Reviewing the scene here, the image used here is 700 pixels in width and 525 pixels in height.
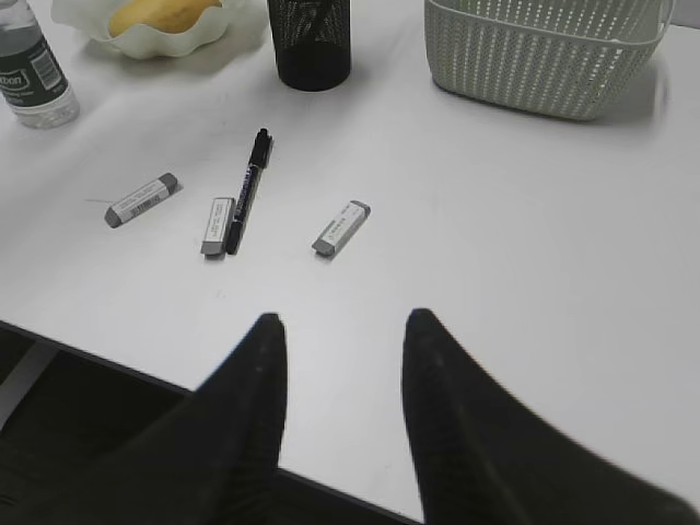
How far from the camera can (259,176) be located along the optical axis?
46.1cm

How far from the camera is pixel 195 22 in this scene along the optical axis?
55.3cm

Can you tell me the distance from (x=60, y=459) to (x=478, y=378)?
126.6 cm

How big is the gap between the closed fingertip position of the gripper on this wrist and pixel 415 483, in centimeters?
22.0

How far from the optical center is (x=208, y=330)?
372mm

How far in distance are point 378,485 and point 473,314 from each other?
129 millimetres

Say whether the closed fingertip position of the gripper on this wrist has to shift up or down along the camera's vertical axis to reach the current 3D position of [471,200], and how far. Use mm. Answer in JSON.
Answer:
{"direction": "up", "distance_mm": 59}

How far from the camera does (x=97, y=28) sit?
1.868ft

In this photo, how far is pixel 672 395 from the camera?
1.096 feet

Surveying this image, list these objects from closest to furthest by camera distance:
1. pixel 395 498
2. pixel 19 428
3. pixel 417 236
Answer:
pixel 395 498, pixel 417 236, pixel 19 428

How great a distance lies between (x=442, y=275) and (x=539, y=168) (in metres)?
0.14

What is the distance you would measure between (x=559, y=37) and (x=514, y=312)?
0.22m

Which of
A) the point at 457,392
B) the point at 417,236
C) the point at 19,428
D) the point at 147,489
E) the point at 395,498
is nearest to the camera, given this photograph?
the point at 147,489

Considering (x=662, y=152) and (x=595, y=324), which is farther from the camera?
(x=662, y=152)

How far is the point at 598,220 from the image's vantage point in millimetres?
421

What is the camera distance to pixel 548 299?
37.8 cm

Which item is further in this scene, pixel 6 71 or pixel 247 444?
pixel 6 71

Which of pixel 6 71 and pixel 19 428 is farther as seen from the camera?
pixel 19 428

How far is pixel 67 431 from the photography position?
1142mm

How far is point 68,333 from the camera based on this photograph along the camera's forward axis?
375mm

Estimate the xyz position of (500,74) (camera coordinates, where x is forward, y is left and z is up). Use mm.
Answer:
(477, -131, 148)

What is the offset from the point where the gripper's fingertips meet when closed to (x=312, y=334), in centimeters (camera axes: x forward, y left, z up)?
(24.6, 2.6, -3.7)

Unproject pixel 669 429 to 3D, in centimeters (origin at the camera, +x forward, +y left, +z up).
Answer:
(32.2, -18.9, -11.1)

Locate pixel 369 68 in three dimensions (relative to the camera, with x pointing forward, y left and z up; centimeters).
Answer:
(55.1, -1.7, 17.8)

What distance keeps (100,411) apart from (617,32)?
3.838ft

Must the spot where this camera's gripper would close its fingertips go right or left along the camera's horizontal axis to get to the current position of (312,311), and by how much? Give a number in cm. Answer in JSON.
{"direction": "left", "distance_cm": 2.7}

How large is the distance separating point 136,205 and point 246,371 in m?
0.38
